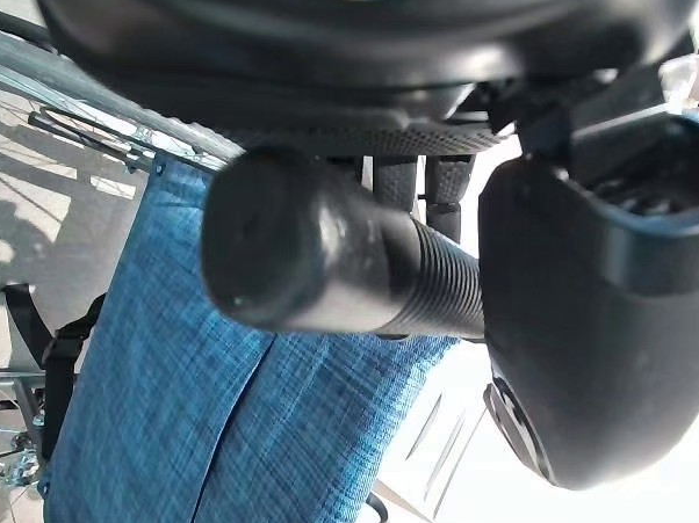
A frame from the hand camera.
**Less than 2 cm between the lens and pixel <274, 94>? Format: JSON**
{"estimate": false}

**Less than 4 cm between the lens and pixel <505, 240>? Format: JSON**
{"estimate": false}

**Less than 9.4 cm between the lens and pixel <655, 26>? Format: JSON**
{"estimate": true}

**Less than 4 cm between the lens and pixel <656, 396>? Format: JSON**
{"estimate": false}

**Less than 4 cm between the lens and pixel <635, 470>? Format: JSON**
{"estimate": false}

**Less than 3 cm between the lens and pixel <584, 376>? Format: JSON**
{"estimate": false}

